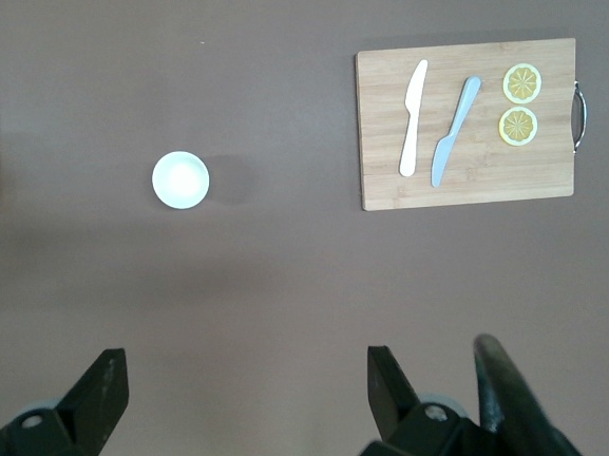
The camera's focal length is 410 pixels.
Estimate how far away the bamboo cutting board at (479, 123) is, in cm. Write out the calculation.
Physical size ≈ 32.7 cm
Opposite edges: (359, 130), (570, 118)
Size in the image = √((570 - 359)² + (130 - 118)²) = 211 px
Distance = focal length · physical size / size in the image = 410 · 32.7 / 211 = 63.5 cm
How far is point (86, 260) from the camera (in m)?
0.639
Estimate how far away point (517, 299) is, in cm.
65.9
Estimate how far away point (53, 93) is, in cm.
61.3
